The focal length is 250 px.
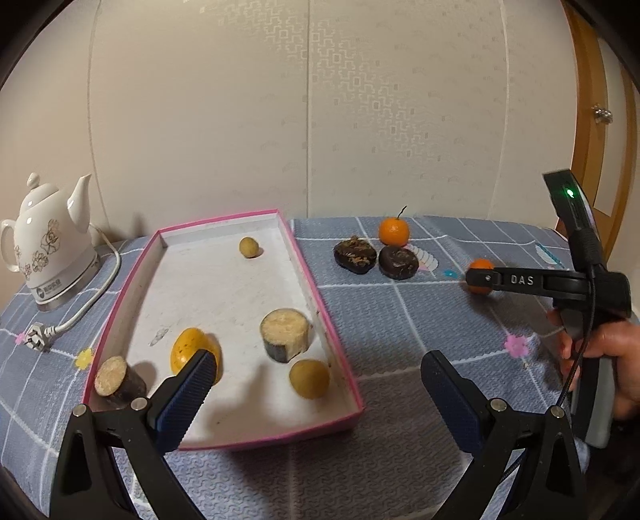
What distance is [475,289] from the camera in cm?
22.5

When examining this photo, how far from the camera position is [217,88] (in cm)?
25.3

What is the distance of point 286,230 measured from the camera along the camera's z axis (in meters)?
0.283

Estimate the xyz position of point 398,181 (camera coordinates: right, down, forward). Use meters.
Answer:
(0.133, -0.161, 0.373)

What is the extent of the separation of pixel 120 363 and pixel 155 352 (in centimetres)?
4.4

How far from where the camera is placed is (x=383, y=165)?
0.355 m

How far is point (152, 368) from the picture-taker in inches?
6.07

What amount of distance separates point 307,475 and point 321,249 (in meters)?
0.247

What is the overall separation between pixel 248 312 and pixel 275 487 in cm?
14.8

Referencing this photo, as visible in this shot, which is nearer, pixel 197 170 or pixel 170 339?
pixel 170 339

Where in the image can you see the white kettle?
(46, 248)

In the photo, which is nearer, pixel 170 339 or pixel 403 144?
pixel 170 339

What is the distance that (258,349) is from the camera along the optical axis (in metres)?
0.179

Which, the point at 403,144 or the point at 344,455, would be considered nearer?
the point at 344,455

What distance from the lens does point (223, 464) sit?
10.5 cm

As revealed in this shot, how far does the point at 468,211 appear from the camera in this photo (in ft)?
1.372

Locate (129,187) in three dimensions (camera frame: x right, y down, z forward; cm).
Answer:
(-32.3, -15.7, 30.8)

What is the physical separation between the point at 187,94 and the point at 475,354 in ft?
1.550
